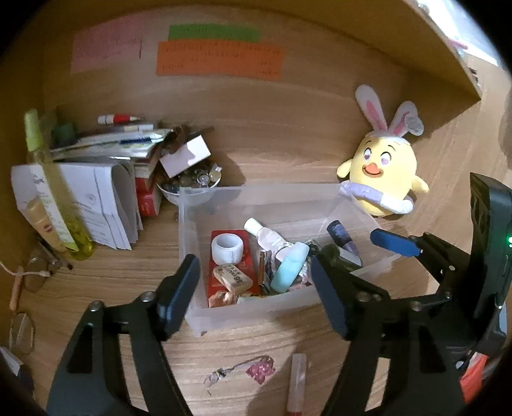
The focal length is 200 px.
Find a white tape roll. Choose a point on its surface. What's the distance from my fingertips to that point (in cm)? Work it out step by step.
Where the fingertips would meet: at (255, 258), depth: about 13.1 cm
White tape roll: at (226, 246), depth: about 23.9 cm
Forward = object depth - fingertip depth = 23.9 - 13.1 = 10.8 cm
Right of the fingertips: about -3.6 cm
Down from the fingertips: about 1.4 cm
Total distance = sqrt(forward^2 + right^2 + down^2) = sqrt(10.8^2 + (-3.6)^2 + 1.4^2) = 11.5 cm
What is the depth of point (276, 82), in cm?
29.2
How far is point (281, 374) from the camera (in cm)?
14.8
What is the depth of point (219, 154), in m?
0.356
